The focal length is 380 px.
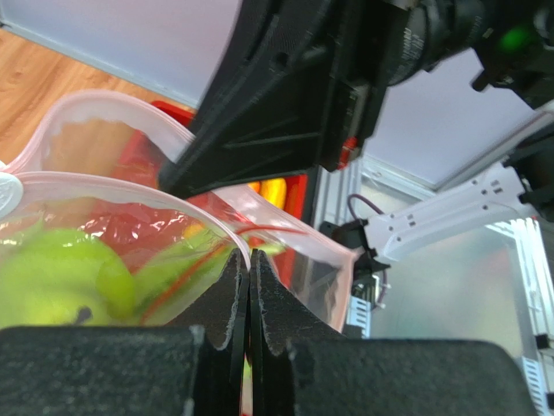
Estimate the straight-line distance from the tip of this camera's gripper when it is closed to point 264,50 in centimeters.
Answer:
8.7

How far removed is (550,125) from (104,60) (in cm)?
77.2

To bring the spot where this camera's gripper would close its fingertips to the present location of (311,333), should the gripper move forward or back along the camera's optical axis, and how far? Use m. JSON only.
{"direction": "back", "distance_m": 0.073}

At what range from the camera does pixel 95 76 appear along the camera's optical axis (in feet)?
2.25

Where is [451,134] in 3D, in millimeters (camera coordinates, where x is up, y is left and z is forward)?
(147, -348, 773)

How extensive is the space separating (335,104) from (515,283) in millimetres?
861

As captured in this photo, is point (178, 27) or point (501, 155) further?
point (501, 155)

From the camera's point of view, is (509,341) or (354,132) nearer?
(354,132)

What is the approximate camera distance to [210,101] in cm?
16.9

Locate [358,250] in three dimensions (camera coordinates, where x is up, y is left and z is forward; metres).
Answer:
(-0.061, -0.117, 0.550)

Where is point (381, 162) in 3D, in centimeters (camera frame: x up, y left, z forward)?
(10.3, -23.4, 86.8)

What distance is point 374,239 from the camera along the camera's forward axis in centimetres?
53.6

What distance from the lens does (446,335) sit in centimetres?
70.8

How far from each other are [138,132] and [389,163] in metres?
0.77

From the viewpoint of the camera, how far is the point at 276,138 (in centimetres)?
18.0

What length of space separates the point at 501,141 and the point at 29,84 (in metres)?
0.89

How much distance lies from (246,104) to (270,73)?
1.6 cm

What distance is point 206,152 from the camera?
167 mm

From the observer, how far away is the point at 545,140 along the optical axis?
1.373ft

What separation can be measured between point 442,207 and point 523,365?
477 millimetres

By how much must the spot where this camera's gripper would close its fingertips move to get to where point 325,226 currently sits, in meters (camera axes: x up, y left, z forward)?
(-0.014, -0.100, 0.564)

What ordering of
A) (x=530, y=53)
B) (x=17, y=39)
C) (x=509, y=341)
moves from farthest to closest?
(x=509, y=341)
(x=17, y=39)
(x=530, y=53)

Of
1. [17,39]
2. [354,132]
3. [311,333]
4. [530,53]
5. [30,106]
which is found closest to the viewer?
[311,333]

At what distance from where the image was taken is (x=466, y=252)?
0.83 m

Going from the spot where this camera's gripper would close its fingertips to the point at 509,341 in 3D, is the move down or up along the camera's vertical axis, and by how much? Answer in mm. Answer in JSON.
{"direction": "down", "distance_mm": 243}

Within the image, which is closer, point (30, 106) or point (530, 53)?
point (530, 53)

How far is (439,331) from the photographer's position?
707 mm
